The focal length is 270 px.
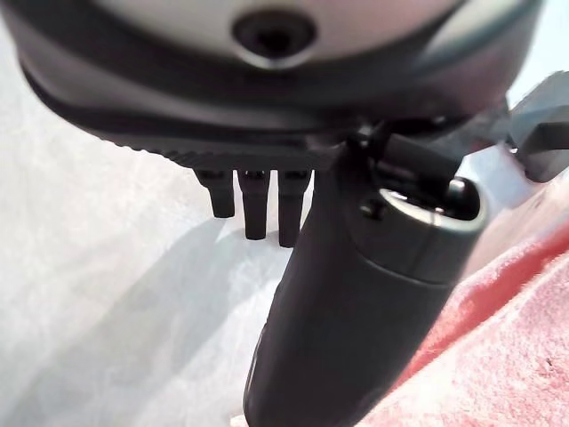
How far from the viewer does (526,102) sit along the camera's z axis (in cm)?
17.8

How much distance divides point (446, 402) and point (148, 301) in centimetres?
26.2

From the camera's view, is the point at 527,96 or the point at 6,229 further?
the point at 6,229

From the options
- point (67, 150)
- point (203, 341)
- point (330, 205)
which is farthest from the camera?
point (203, 341)

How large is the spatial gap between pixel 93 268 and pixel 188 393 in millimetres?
160

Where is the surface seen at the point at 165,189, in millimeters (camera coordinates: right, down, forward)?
(-99, -29, 220)

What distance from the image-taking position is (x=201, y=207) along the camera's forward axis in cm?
22.4

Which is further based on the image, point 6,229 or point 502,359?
point 6,229

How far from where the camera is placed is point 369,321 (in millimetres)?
62

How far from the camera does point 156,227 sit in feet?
0.753

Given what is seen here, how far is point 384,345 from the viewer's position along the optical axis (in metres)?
0.065

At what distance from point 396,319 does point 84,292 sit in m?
0.285

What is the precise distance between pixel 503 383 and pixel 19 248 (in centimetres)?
40.9

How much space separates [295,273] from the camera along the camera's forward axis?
0.243 ft

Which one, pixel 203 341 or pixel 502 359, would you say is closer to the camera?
pixel 502 359

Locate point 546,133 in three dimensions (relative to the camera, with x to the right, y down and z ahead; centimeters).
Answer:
(16.3, -5.7, 16.4)

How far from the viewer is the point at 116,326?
10.14 inches

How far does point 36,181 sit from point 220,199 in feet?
0.624

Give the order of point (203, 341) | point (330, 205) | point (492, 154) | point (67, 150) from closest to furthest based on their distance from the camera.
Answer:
point (330, 205), point (492, 154), point (67, 150), point (203, 341)

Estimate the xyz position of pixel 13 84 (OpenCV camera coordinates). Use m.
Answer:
(-0.209, -0.108, 0.198)

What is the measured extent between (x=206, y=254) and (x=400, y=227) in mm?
209

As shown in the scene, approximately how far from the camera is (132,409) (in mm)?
286

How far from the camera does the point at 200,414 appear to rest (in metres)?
0.286
